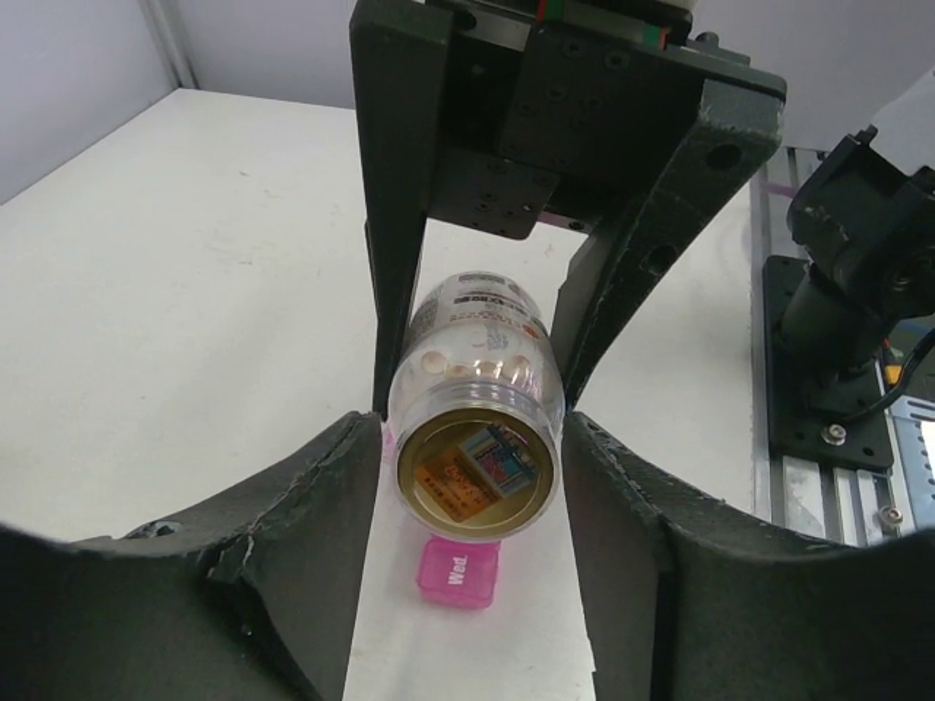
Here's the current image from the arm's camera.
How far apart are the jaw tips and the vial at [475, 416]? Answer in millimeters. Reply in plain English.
22 millimeters from the fingertips.
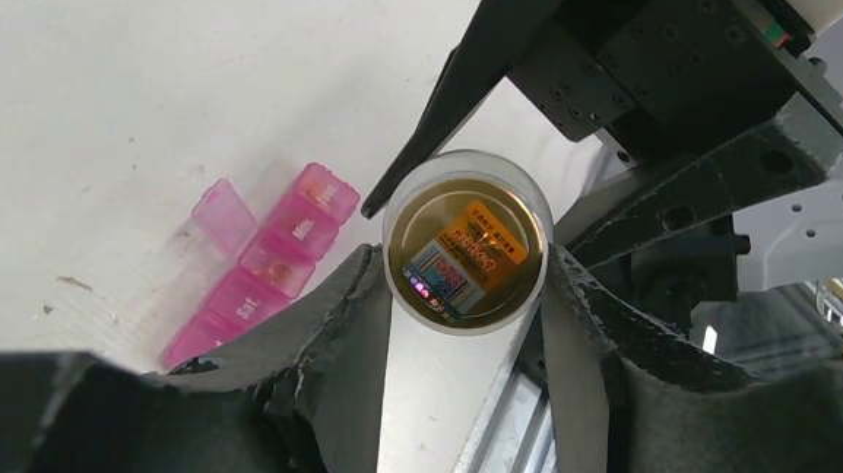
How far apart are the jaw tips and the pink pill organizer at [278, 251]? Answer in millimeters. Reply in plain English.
207 millimeters from the fingertips.
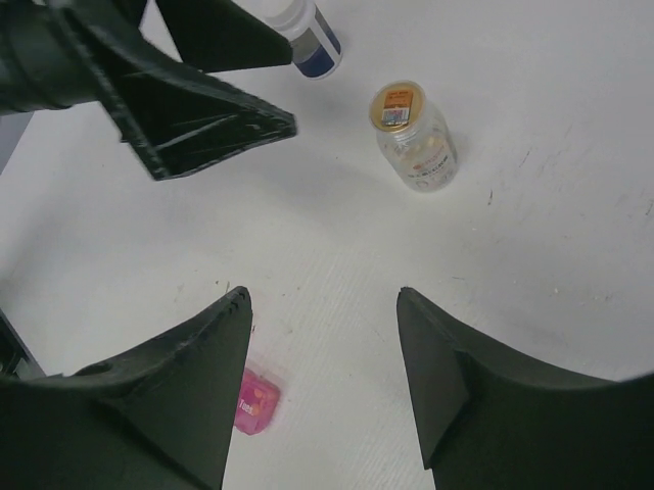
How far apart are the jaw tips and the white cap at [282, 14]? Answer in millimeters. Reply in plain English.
308 millimeters from the fingertips.
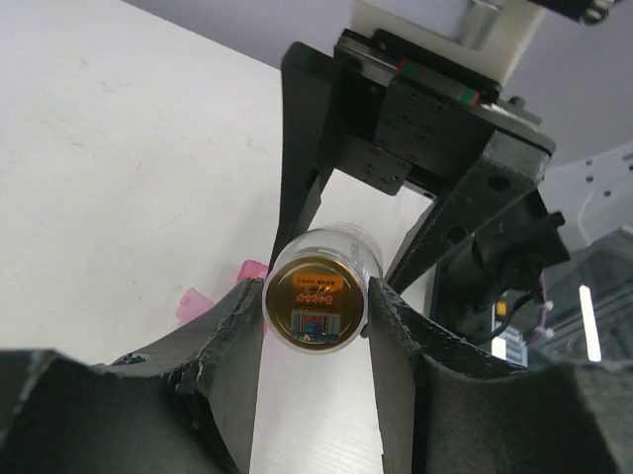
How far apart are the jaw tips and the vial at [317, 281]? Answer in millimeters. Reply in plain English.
8 millimeters from the fingertips.
